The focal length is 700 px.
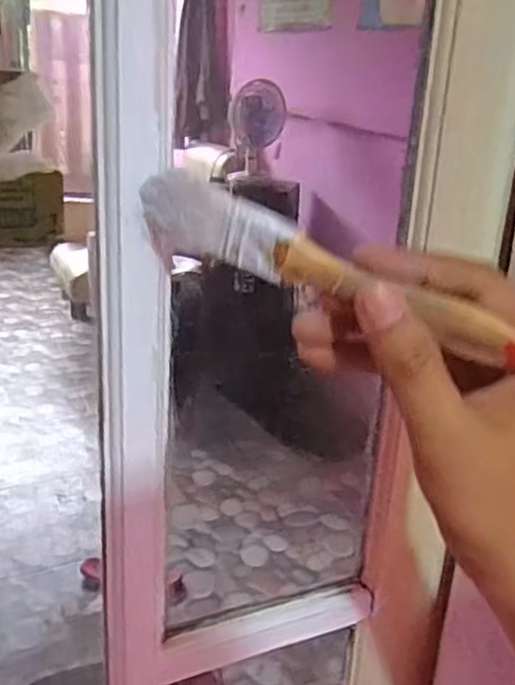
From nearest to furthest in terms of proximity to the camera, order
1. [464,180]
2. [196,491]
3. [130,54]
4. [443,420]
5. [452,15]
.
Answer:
1. [443,420]
2. [130,54]
3. [452,15]
4. [464,180]
5. [196,491]

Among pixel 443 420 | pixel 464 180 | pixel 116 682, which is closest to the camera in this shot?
pixel 443 420

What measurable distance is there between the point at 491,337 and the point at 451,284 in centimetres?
2.4

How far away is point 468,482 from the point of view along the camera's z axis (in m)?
0.243

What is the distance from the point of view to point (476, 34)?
31.7 centimetres

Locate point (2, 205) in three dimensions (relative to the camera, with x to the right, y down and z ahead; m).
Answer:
(-0.103, -0.056, 0.286)

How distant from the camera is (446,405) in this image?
0.794ft

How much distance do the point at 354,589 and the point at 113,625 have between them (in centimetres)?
15.1

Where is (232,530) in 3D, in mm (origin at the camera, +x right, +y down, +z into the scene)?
(-68, 532, 2003)

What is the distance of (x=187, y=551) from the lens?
71.47 inches

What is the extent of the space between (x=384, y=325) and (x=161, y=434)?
13.9 cm

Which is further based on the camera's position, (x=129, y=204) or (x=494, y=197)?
(x=494, y=197)

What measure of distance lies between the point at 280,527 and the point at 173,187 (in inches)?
72.48

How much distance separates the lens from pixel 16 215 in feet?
0.950

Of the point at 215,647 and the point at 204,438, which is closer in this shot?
the point at 215,647

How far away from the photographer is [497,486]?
0.787 feet

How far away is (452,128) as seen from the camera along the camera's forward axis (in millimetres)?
332

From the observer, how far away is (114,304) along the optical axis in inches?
12.06

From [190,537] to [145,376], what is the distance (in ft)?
5.591

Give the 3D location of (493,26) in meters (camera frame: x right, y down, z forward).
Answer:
(0.112, -0.151, 0.319)

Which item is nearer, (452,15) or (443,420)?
(443,420)

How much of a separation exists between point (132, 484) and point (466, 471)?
0.168m

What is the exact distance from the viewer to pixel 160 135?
0.932ft
